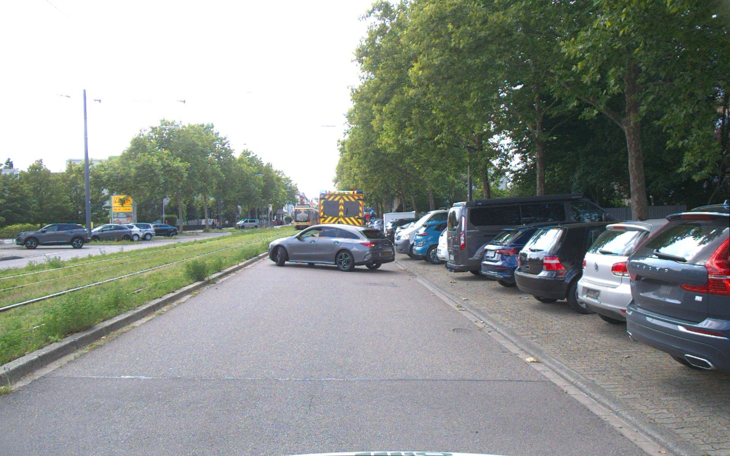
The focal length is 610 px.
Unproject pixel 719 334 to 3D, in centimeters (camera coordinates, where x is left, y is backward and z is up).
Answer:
(-277, -488, -84)

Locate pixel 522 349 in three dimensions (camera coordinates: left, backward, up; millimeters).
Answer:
(-1901, -7699, -1495)

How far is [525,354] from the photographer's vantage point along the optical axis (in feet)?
24.4

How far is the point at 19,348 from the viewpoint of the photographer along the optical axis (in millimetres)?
6502

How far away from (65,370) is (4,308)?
5.60 meters

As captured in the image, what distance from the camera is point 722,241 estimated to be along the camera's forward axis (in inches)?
194

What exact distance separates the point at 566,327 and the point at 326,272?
35.0ft

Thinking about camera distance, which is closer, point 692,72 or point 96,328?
point 96,328

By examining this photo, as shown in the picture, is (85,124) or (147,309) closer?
(147,309)

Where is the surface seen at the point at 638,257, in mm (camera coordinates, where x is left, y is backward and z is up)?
(-2588, -5947, -310)

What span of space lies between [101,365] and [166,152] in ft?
186

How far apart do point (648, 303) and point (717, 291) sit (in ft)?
3.16

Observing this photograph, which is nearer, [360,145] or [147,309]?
[147,309]

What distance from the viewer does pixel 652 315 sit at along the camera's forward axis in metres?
5.67

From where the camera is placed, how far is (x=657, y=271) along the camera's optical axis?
18.4 ft

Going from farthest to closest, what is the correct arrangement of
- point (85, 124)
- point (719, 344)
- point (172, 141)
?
point (172, 141), point (85, 124), point (719, 344)

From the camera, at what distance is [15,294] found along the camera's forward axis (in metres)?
12.9

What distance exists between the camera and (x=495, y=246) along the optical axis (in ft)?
44.5

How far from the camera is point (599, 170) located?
26797 millimetres

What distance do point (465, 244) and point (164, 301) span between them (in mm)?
8228

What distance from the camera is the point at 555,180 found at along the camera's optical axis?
117 ft

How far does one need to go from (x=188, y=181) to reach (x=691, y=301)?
71382 mm

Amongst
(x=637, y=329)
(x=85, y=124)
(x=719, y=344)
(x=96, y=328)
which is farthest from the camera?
(x=85, y=124)
